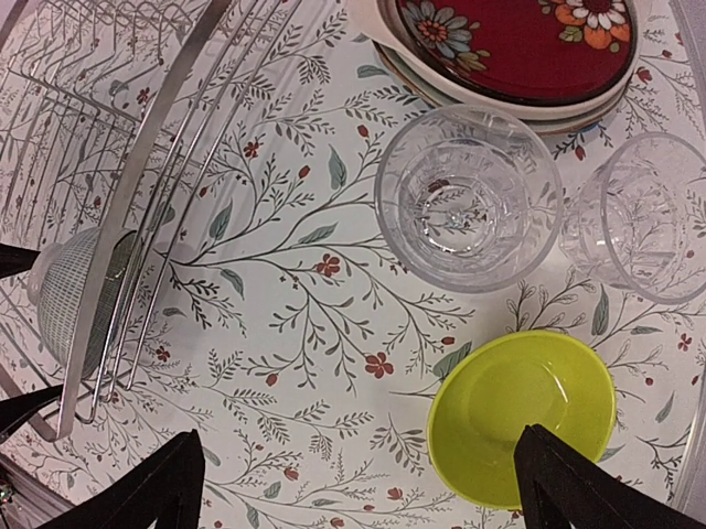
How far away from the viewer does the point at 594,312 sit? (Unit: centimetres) 22.0 cm.
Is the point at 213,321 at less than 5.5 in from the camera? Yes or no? No.
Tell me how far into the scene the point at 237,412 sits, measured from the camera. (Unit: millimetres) 268 mm.
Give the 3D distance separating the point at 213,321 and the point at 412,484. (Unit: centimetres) 19.3 cm.
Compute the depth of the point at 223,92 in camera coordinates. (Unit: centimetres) 26.8 cm.
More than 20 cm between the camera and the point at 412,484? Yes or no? Yes.
